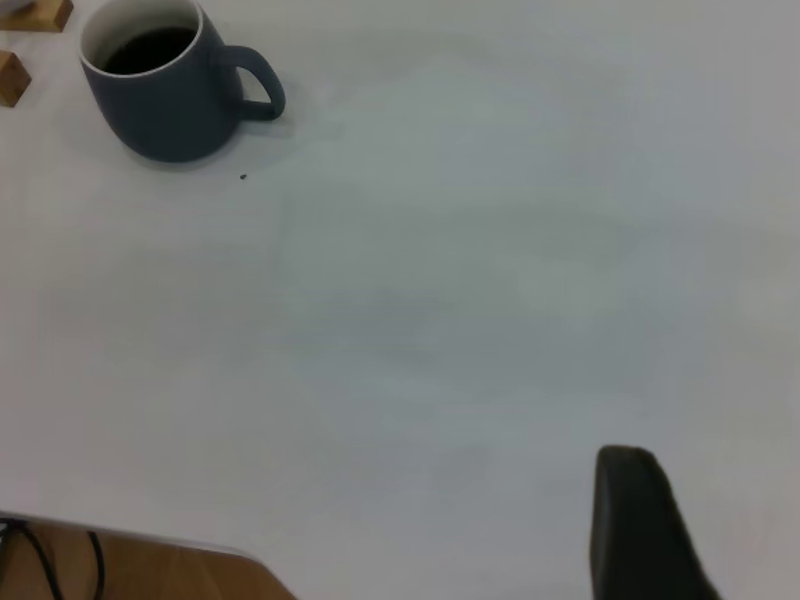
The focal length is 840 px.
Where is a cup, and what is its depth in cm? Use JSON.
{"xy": [167, 100], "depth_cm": 55.0}
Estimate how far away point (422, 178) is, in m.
0.590
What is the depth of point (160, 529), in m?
0.479
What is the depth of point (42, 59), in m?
0.661
